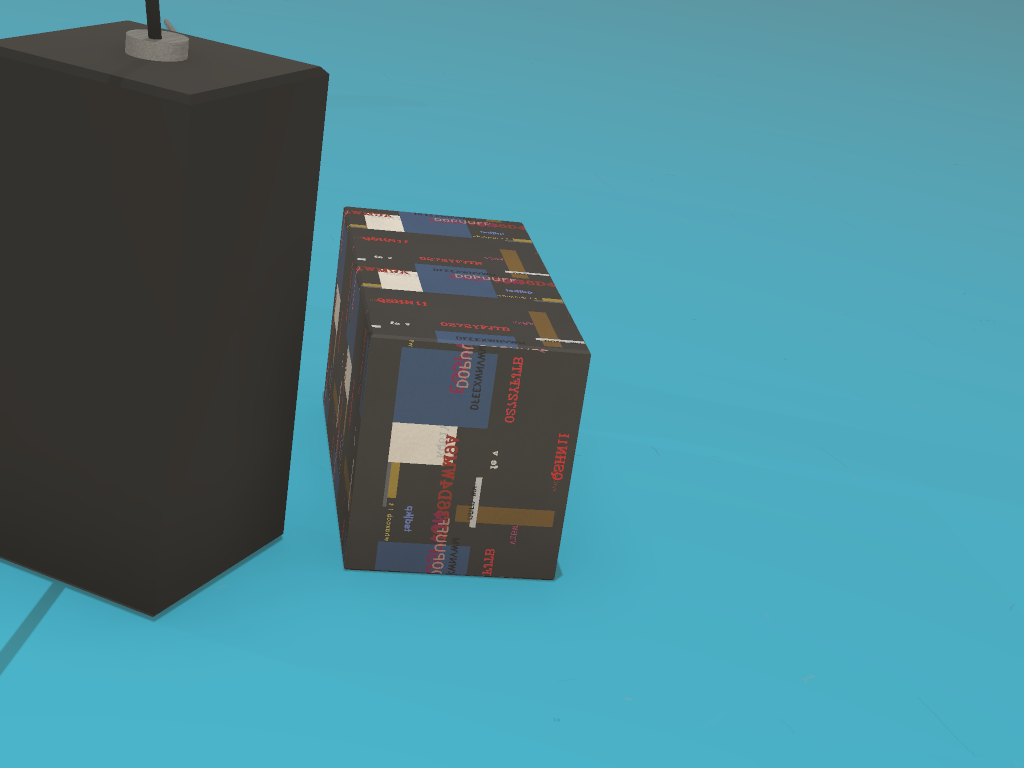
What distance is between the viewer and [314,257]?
811 millimetres

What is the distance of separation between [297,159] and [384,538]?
11.8 cm

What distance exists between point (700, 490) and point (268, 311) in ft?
0.64

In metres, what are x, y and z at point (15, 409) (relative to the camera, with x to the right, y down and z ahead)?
(-0.138, 0.007, 0.485)

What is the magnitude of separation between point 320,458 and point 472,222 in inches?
3.97

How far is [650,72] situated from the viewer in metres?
1.37

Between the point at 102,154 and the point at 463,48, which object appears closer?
the point at 102,154

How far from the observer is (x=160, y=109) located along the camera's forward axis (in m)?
0.44

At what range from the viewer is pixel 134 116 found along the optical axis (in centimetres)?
44.0

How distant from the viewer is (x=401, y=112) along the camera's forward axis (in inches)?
43.95

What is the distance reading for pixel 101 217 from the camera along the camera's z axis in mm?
454

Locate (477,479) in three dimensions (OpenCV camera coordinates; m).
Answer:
(-0.010, 0.029, 0.523)

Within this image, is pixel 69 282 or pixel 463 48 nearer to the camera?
pixel 69 282

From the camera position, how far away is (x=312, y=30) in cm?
133.6

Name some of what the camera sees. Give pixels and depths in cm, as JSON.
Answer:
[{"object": "box", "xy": [450, 397], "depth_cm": 51.1}]

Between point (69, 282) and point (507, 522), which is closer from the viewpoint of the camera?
point (69, 282)

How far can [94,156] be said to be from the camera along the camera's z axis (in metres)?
0.45

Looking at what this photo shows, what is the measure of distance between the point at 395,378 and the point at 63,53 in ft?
0.42
